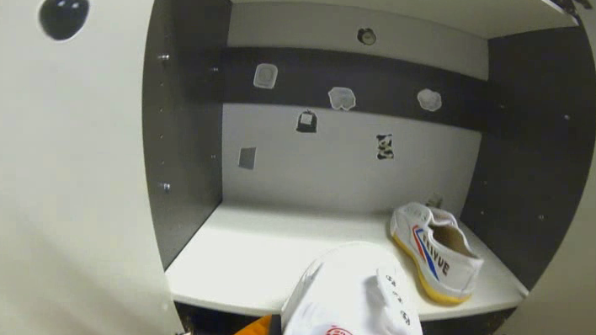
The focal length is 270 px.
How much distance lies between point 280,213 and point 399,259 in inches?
8.86

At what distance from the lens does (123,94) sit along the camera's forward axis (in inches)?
6.53

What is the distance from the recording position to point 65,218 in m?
0.12

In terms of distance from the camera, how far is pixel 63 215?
11.5 cm

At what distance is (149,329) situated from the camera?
0.20 m

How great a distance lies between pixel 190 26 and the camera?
263mm

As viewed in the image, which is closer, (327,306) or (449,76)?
(327,306)

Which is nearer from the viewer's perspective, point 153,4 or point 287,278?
point 153,4

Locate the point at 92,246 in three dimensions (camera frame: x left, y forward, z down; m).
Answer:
(0.144, 0.140, 0.059)

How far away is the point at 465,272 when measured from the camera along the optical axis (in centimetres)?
22.2

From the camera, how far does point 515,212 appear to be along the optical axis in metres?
0.30

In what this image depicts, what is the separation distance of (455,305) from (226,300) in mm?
264

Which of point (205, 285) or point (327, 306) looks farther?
point (205, 285)

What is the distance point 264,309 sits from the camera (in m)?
0.23

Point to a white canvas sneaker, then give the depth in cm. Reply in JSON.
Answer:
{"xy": [354, 317], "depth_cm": 11.9}

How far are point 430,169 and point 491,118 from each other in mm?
165

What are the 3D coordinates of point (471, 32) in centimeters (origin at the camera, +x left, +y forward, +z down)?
(-32.8, 36.6, -29.8)

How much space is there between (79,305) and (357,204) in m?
0.46
